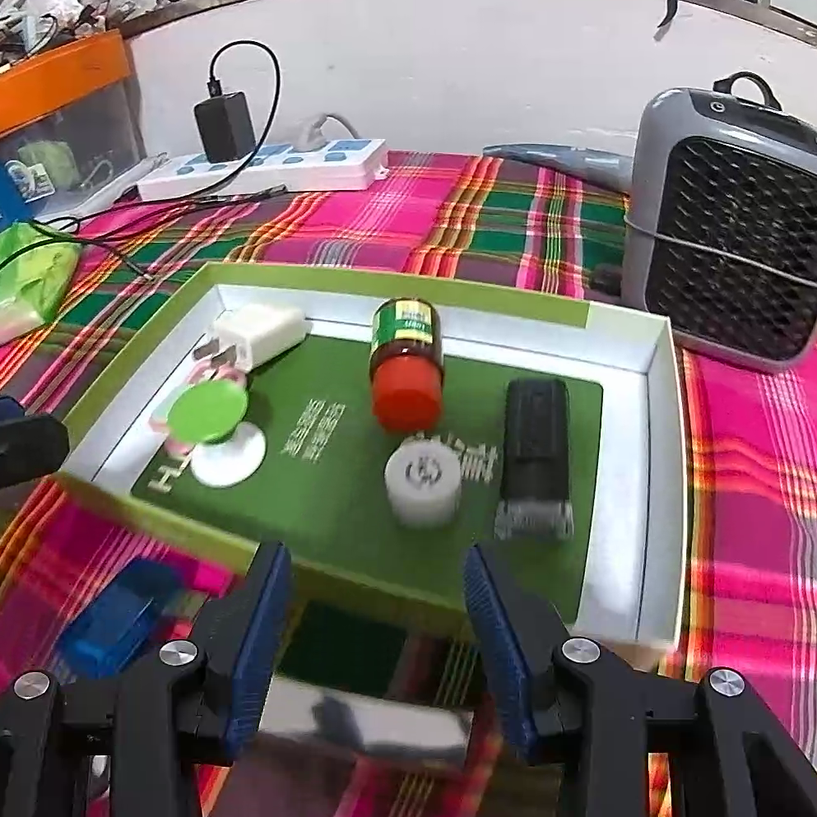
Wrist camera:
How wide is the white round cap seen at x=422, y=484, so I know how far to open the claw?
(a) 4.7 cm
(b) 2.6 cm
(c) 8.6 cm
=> (b)
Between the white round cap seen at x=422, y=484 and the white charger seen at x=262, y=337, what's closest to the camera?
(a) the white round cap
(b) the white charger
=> (a)
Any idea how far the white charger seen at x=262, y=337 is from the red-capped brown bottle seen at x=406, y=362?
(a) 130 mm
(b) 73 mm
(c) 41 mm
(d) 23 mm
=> (b)
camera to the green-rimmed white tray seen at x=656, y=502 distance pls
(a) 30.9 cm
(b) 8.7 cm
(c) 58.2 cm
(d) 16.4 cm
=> (d)
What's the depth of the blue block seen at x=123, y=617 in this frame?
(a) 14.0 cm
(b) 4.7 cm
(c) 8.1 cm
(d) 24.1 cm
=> (a)
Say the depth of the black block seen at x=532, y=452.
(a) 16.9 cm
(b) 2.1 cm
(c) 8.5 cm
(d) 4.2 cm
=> (a)
